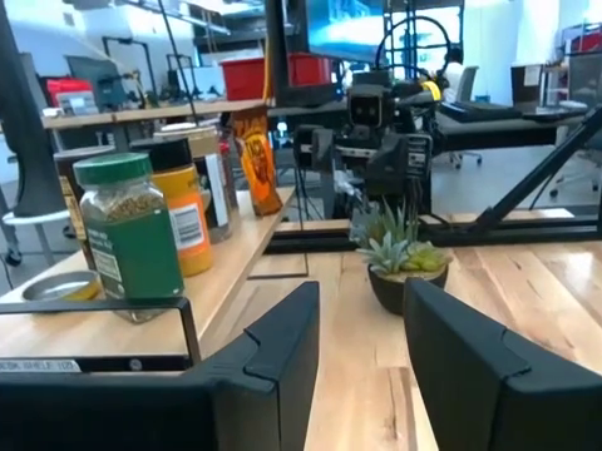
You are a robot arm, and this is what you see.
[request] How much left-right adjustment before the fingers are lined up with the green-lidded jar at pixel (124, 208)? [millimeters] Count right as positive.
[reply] -135
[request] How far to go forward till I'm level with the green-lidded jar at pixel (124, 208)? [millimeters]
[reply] 141
